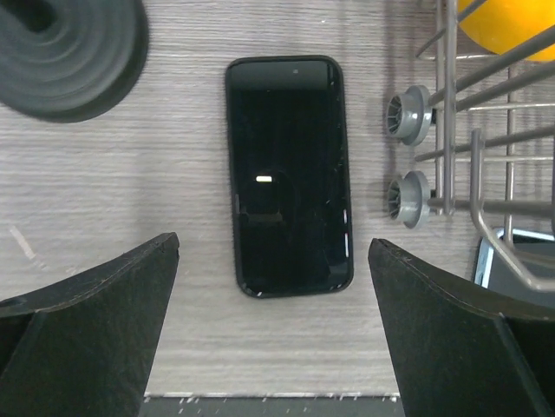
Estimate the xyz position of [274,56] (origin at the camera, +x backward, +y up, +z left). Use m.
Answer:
(-0.218, 0.098, 0.003)

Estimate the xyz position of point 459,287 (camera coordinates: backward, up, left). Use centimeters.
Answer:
(-9.1, -2.1, -4.9)

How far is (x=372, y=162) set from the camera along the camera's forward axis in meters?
0.227

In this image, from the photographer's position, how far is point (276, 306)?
226 mm

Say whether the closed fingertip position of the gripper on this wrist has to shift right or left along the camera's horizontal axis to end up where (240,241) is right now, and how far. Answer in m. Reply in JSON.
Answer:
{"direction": "left", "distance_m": 0.021}

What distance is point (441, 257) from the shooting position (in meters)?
0.231

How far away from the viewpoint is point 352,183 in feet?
0.743

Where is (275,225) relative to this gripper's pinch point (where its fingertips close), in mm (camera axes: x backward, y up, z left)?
(-67, 7, -1)

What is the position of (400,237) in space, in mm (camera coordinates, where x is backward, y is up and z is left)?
(-229, -20, -82)

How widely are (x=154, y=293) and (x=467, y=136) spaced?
0.217 metres

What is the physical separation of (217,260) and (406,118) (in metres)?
0.146

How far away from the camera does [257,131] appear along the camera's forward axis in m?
0.215

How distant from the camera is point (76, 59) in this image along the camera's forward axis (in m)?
0.202

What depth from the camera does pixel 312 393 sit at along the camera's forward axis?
0.749ft

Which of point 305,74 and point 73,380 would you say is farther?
point 305,74

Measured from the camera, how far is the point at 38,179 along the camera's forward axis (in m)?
0.216

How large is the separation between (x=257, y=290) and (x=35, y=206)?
0.504 ft

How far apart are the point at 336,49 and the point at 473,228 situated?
6.03 inches

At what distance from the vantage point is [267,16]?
222mm

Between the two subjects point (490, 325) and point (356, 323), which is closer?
point (490, 325)

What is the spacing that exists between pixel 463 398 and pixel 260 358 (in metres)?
0.168

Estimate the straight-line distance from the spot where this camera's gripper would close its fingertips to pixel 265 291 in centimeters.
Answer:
7.7

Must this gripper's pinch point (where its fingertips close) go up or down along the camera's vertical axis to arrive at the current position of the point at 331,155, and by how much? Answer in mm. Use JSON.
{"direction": "up", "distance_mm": 52}

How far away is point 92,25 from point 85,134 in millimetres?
65

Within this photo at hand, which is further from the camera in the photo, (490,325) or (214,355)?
(214,355)
